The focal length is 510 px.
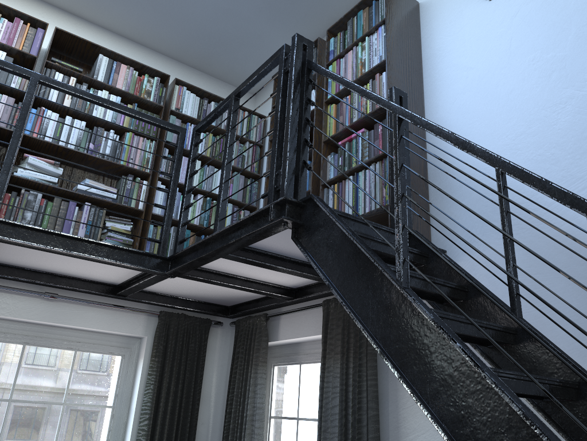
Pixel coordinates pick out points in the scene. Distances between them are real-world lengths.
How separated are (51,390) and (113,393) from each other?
40 cm

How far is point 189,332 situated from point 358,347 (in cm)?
154

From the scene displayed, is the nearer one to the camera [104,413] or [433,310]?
[433,310]

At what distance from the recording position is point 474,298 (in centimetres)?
191

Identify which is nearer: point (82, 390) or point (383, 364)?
point (383, 364)

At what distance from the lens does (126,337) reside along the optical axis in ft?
11.9

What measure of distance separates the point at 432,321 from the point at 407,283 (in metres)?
0.16

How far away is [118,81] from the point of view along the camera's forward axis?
3738 mm

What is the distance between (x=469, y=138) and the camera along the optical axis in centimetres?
252

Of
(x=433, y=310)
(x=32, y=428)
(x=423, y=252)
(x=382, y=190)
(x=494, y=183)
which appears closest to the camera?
(x=433, y=310)

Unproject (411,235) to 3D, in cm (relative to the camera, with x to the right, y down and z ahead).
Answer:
(53, 16, 227)

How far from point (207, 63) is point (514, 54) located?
108 inches

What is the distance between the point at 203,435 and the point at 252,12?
122 inches

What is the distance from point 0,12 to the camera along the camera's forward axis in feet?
11.3

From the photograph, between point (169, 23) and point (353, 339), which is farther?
point (169, 23)

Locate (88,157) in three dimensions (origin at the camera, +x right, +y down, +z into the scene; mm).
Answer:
(-1392, -288, 3451)

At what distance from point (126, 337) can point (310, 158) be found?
184 centimetres

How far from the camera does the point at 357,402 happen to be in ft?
8.13

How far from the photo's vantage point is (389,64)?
9.09ft

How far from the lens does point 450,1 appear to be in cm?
292

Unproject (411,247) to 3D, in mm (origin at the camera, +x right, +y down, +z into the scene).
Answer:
(523, 208, 2245)

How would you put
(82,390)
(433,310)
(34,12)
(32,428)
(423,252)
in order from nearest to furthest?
(433,310), (423,252), (32,428), (82,390), (34,12)

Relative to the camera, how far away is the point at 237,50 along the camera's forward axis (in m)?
4.25
